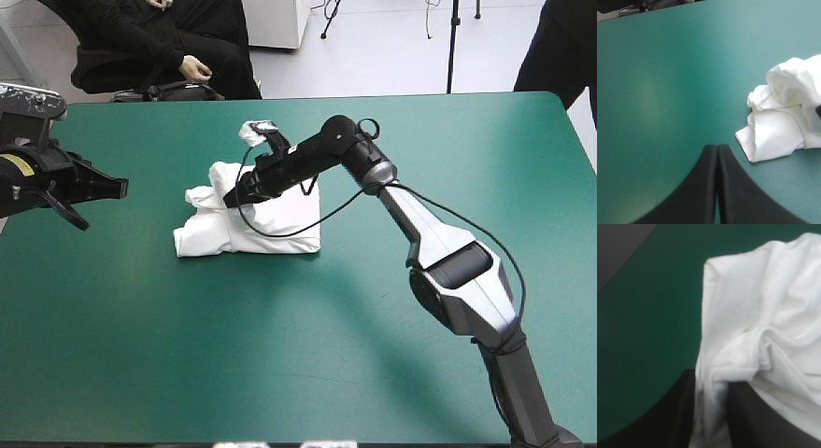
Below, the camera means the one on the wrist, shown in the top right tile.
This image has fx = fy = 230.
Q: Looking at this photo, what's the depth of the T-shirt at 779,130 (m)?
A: 0.424 m.
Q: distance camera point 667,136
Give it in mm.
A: Its depth is about 475 mm.
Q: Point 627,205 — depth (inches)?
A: It's 17.3 in away.
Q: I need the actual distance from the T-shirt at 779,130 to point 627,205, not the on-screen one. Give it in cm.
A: Roughly 30.9 cm.
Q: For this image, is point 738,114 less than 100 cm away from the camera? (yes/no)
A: Yes
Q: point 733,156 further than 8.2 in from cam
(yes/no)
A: No
